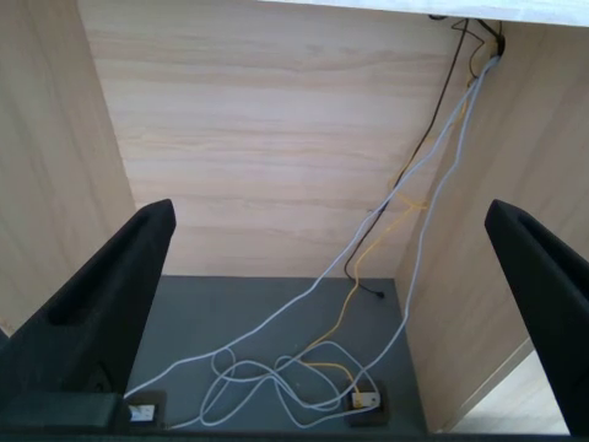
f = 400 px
- Is distance camera to the spot at pixel 112,213 smaller than 36 cm?
= no
- Compute the depth of the spot at pixel 334,292 in camera coordinates. Answer in cm. Leave out the unit.
= 119.5
- The spot at pixel 468,145 is how far from the camera (cm)? Leave out the unit.
= 83.5
- Does the gap between the lens and the spot at pixel 225,44 exceed 200 cm?
= no
- What's the depth of the spot at pixel 128,144 in this frame (cm)? Leave out the unit.
= 90.2
- How far back from the lens is the spot at pixel 362,194 (cm)? Leave out the unit.
= 101.5
- distance from camera to the spot at pixel 189,283 (cm)? Leave out the unit.
= 119.5
